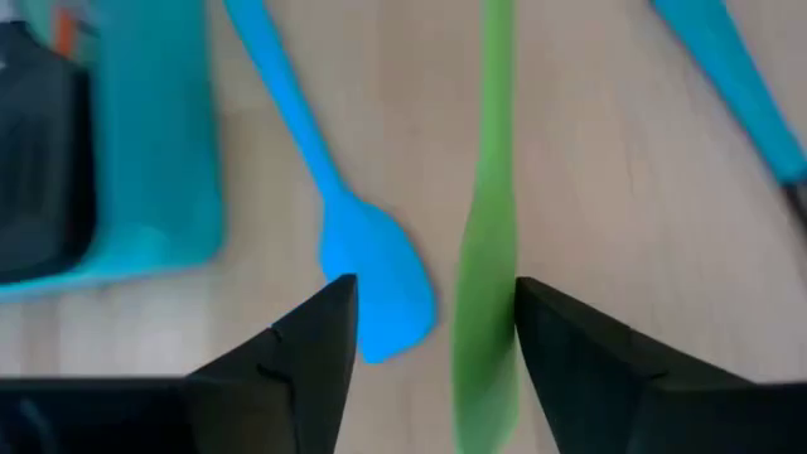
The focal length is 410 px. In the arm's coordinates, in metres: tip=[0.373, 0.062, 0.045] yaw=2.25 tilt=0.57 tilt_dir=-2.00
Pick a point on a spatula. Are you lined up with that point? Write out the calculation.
Spatula: at (366, 247)
Where the gripper would land: (467, 292)
Error right in the image ≈ -0.040 m
Error up in the image ≈ 0.018 m
Image right, in the arm's axes = (cos(yaw), sin(yaw)) = (cos(2.25), sin(2.25)) = (-0.628, 0.778)
Image up, in the arm's axes = (-sin(yaw), cos(yaw)) = (-0.778, -0.628)
Move = error right × image right + error up × image up = -0.040 × (-0.628, 0.778) + 0.018 × (-0.778, -0.628) = (0.011, -0.042) m
New position = tip + move = (0.373, 0.062) + (0.011, -0.042) = (0.384, 0.020) m
Distance to move = √(0.011² + (-0.042)²) = 0.043 m
Lined up (within 0.02 m)? 0.043 ≥ 0.02, so no
